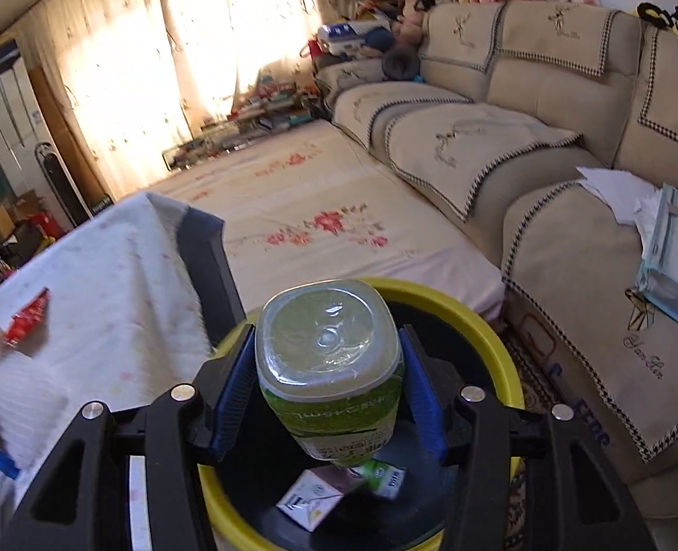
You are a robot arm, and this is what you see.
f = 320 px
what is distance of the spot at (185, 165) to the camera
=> 7.4 feet
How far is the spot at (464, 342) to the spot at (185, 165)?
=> 8.5 feet
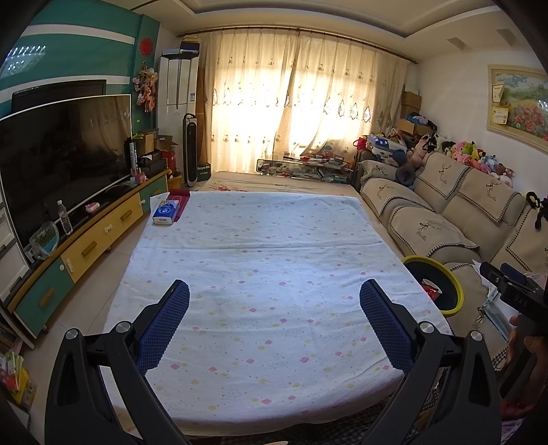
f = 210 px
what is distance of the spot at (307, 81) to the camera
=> 8.0 feet
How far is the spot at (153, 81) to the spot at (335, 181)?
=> 8.9 feet
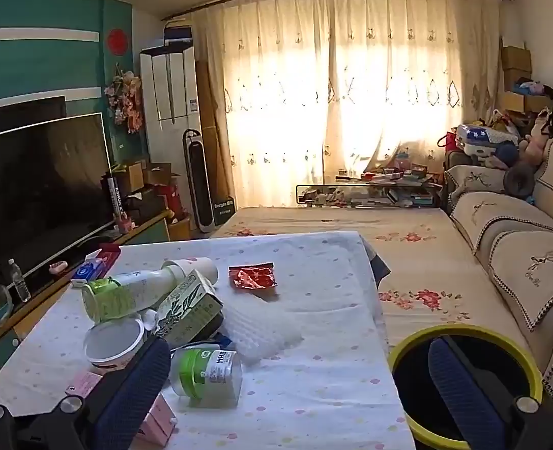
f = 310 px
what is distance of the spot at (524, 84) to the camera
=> 5.9 feet
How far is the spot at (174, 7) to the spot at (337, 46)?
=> 6.0 feet
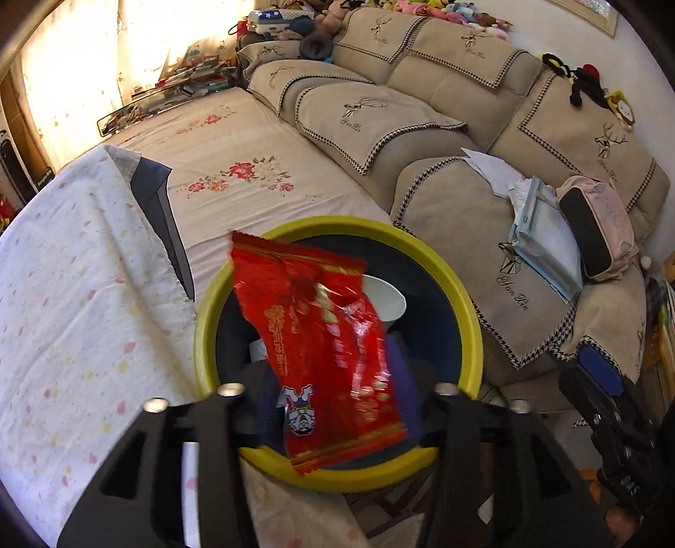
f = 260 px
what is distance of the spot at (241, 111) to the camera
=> 4.5 feet
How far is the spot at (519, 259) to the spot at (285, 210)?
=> 2.6 feet
